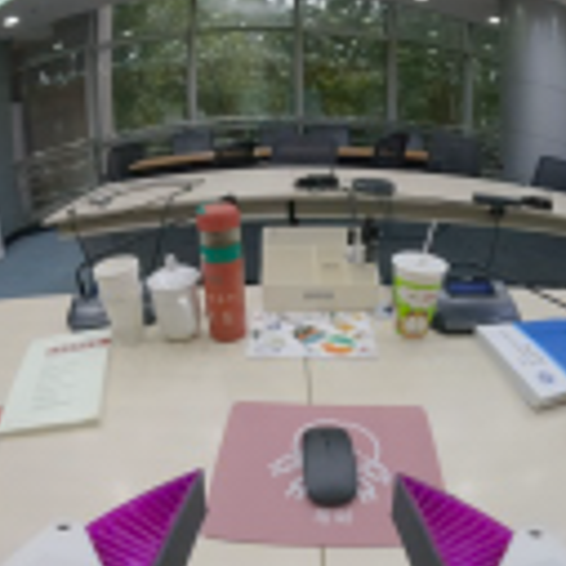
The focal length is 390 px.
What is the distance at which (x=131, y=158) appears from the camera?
4.35m

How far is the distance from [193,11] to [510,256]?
4784 millimetres

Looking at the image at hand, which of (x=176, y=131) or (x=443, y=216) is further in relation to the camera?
(x=176, y=131)

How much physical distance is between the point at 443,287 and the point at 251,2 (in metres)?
5.20

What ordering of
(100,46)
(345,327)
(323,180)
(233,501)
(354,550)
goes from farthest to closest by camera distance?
(100,46) → (323,180) → (345,327) → (233,501) → (354,550)

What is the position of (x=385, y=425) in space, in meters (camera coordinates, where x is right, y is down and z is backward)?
(0.130, 0.178, -0.459)

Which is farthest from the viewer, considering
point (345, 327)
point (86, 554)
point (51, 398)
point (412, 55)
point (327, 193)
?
point (412, 55)

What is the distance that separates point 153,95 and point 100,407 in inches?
202.44

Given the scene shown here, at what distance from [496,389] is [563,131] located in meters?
4.06

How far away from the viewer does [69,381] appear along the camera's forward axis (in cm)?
53.5

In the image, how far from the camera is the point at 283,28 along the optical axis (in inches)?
173.23

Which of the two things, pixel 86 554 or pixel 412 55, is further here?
pixel 412 55

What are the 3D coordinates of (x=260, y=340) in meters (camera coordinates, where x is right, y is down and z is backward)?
(-0.038, 0.096, -0.649)

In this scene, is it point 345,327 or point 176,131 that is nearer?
point 345,327

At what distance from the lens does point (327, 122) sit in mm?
5007

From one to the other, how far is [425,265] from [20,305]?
92.7 cm

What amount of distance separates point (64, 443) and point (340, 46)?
551.0 cm

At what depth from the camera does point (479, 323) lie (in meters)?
0.65

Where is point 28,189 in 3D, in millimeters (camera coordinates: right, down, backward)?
(-3685, -1488, -4667)

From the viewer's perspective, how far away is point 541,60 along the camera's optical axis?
2870 mm

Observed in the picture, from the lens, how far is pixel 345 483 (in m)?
0.36

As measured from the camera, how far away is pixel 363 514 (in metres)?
0.34

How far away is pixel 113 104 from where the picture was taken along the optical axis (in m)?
4.56
